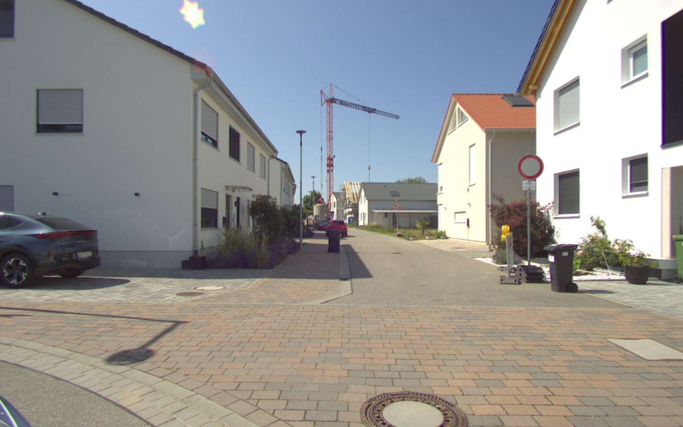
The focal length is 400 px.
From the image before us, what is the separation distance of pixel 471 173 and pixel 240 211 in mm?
13226

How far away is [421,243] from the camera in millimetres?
24511

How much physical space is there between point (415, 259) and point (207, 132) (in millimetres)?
8856

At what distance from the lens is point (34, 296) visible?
23.7 ft

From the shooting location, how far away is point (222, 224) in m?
15.1

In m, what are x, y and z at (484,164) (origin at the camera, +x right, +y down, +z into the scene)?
(7.33, -2.47, 20.85)

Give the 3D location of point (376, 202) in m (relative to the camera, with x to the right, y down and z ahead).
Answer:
(5.79, -1.72, 66.01)

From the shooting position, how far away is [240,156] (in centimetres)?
1817

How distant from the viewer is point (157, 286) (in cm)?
878

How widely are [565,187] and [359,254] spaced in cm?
838

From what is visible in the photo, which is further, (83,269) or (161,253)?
(161,253)

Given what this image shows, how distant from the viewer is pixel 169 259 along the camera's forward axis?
11.7 meters

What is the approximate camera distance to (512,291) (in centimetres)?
817

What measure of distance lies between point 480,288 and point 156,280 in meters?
7.57

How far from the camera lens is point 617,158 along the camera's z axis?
1107 centimetres

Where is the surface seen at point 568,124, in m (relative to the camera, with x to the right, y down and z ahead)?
(7.66, -2.94, 13.82)

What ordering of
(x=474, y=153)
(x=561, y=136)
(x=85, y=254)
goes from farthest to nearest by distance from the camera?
(x=474, y=153) → (x=561, y=136) → (x=85, y=254)

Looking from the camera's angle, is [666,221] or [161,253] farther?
[161,253]

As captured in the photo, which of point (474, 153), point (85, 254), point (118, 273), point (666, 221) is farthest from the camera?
point (474, 153)

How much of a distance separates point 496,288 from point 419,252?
9822 millimetres

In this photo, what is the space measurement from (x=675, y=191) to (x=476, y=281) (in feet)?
15.7

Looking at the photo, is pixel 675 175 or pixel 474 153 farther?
pixel 474 153

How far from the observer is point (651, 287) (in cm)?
838
